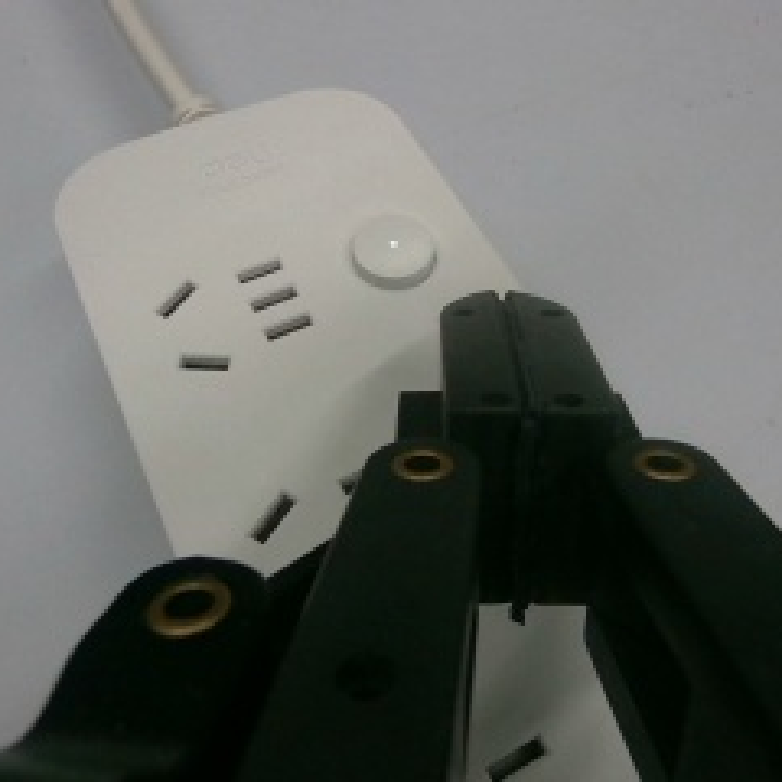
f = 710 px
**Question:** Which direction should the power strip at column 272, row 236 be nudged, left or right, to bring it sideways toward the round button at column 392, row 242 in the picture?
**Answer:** Right

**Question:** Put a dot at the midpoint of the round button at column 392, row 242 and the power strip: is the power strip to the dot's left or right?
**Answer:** Left

